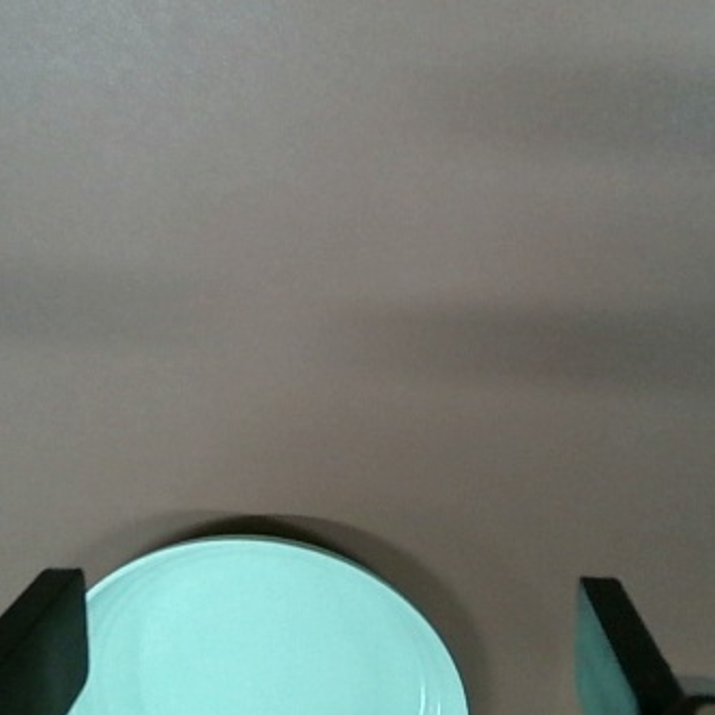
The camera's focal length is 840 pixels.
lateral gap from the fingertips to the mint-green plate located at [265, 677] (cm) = left: 4.8
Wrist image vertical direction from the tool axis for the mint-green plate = down
